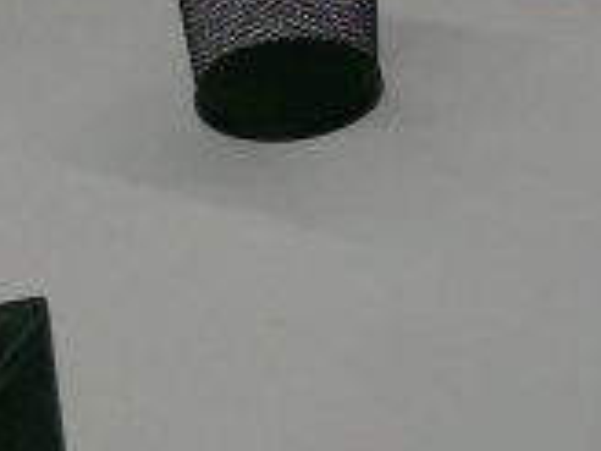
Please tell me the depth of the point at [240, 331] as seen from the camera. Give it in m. I'd say 0.242 metres.
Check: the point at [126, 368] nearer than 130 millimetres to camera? no
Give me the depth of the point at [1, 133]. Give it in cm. Depth: 35.6 centimetres.
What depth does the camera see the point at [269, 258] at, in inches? The point at [269, 258] sits about 10.6 inches away.
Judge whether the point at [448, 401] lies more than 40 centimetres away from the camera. no
